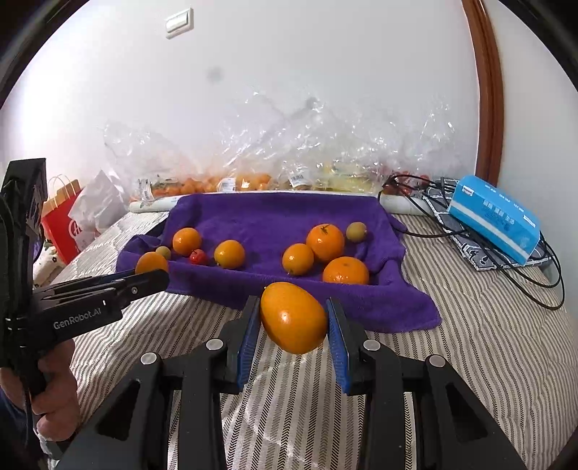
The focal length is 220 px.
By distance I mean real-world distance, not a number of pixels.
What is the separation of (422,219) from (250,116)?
427 millimetres

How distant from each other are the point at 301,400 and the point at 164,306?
0.174 m

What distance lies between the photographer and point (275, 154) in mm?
445

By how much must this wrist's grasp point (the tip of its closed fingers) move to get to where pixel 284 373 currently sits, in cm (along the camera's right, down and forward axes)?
(-0.8, 5.8, 1.8)

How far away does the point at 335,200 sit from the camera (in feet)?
1.105

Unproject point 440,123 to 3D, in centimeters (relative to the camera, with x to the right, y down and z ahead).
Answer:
(32.6, -27.4, 36.0)

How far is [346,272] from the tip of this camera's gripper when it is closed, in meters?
0.073

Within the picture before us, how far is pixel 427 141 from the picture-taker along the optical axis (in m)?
0.373

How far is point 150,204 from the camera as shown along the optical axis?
1.447 ft

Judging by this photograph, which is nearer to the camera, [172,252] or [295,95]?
[172,252]

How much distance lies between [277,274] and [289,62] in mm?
468

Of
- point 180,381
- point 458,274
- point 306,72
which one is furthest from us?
point 306,72

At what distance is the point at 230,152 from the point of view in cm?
48.3

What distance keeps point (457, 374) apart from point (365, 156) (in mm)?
386

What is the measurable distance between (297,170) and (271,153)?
8.9 cm

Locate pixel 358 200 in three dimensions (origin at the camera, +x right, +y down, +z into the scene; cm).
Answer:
(9.8, -7.1, 32.6)

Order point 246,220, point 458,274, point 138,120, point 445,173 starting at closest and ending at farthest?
point 458,274
point 246,220
point 445,173
point 138,120

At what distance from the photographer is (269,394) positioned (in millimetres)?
132

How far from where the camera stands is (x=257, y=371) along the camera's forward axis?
14.9 centimetres

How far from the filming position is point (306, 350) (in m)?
0.101

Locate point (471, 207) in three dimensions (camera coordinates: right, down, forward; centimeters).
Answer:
(25.3, -5.5, 24.1)

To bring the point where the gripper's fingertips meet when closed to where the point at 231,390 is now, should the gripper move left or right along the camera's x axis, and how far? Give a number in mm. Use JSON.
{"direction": "left", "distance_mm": 23}

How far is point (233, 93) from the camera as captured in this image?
0.427 m

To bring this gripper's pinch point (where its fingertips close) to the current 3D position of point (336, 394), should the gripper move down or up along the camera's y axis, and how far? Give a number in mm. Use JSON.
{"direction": "down", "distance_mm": 67}

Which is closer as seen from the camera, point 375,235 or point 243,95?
point 375,235

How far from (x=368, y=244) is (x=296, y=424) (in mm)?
209

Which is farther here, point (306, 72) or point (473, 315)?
point (306, 72)
